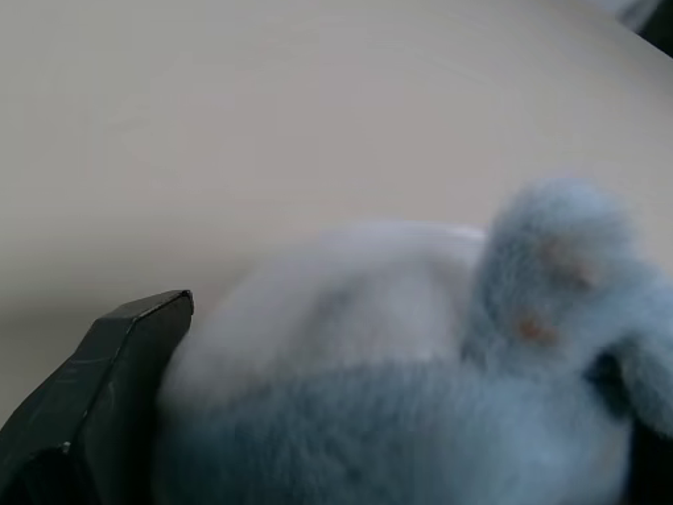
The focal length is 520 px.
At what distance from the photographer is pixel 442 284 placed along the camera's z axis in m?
0.071

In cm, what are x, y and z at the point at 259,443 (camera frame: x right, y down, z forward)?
(-1.0, 2.4, 6.4)

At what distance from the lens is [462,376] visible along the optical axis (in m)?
0.063

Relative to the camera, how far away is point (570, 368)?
0.065 meters

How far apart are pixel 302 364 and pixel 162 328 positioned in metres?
0.027

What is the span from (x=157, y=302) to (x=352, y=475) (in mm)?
42

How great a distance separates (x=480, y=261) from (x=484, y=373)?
0.047 ft

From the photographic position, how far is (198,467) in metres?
0.067

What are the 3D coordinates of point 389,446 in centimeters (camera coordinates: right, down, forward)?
(0.6, 2.3, 6.1)

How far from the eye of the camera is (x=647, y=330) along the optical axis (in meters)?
0.064

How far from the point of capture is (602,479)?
0.065 m

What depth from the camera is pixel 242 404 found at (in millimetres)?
67

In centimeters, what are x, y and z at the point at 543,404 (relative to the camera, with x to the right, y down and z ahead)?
(2.5, 1.8, 6.4)

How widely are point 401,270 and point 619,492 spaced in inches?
1.53

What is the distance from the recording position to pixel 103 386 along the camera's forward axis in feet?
0.206

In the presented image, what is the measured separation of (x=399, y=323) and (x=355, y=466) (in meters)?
0.018

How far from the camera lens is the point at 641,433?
0.068 m
